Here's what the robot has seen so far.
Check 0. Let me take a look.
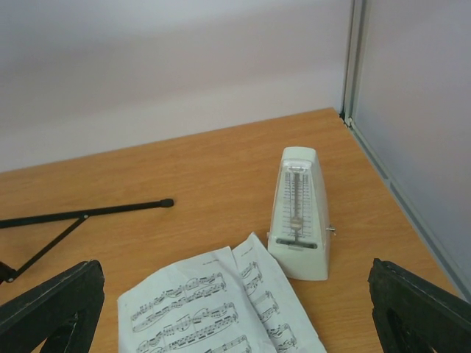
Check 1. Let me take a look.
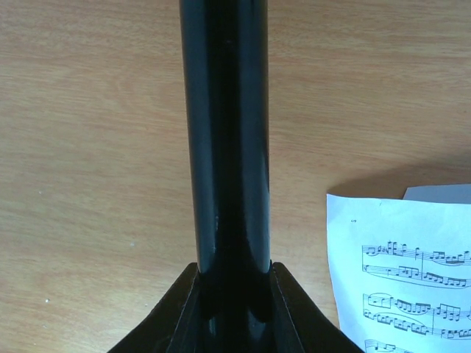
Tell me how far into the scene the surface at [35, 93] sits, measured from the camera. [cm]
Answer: 25.3 centimeters.
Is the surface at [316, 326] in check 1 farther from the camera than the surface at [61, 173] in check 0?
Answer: No.
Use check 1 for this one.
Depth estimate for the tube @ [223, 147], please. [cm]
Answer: 6.9 centimeters.
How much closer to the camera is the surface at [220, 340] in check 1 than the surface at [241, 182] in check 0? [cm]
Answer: 52.4 centimeters.
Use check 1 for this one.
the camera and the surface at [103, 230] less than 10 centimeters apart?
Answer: No.
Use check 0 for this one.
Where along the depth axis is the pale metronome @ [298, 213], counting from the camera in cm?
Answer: 37.1 centimeters.
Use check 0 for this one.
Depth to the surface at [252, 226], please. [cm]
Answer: 51.9 centimeters.
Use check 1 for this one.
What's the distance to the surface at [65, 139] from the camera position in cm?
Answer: 25.6 centimeters.
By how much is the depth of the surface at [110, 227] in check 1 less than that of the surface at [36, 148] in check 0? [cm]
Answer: 47.8 centimeters.
